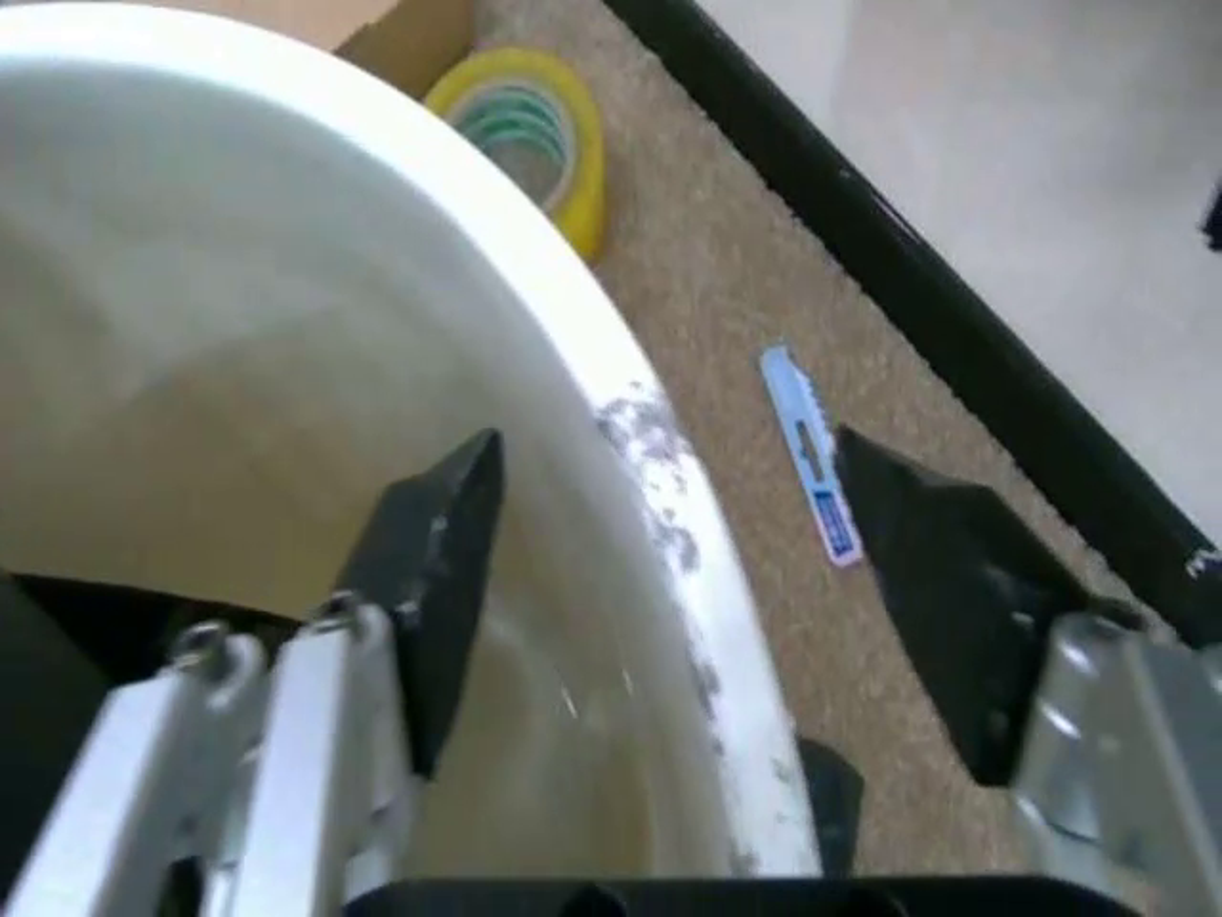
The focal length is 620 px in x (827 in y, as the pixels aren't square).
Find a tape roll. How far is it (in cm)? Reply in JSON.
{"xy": [510, 96], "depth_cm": 39.4}
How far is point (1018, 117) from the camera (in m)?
0.271
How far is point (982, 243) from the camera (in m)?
0.316
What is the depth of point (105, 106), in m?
0.127
